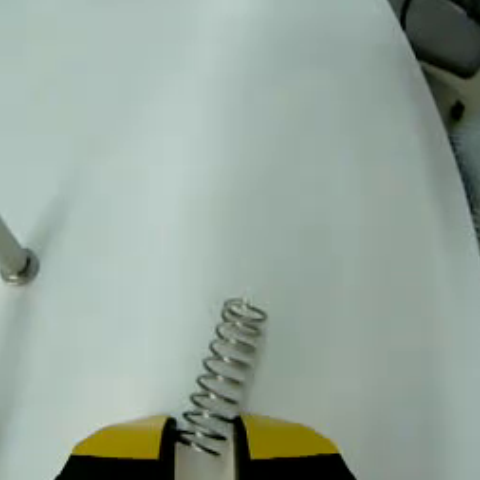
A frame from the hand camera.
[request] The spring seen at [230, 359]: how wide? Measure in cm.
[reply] around 1.6 cm
